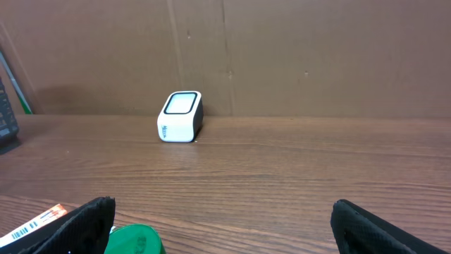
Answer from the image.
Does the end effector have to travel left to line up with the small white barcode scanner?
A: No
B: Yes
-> B
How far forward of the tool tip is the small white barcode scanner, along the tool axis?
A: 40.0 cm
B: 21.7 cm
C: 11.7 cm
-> A
